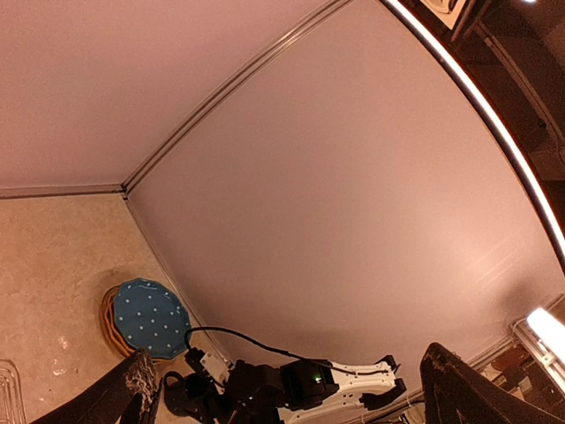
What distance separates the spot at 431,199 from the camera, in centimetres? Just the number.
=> 70
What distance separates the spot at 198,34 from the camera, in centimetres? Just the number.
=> 57
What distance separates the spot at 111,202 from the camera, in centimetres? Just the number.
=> 81
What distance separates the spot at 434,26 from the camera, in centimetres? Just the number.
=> 247
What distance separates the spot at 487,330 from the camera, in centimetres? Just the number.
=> 68
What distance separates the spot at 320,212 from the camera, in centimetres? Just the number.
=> 78
